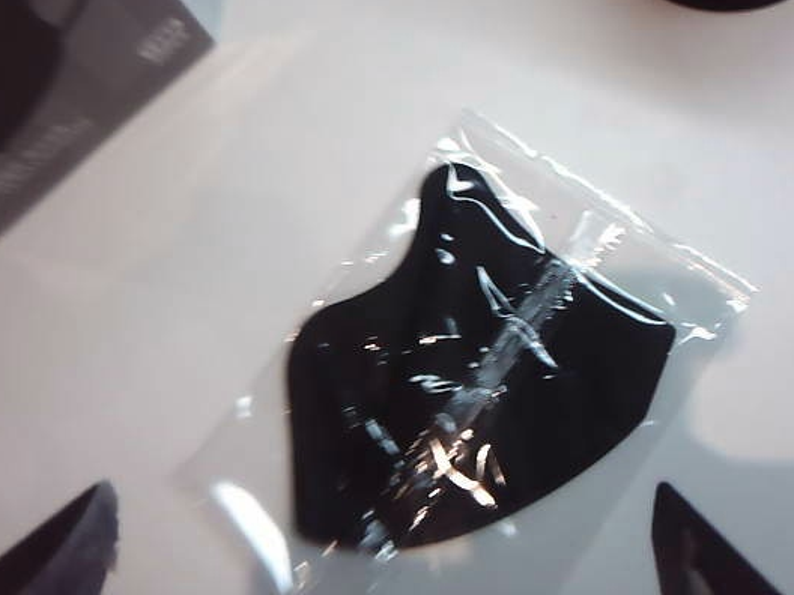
How far forward, along the gripper's axis, is the mask box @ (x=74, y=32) from the tips of the jaws? (Unit: cm) Answer: 17.3
Which way should you move, and how far in each direction, so you point directly at the mask box? (Unit: cm) Answer: 12.3 to the left, then 1.7 up
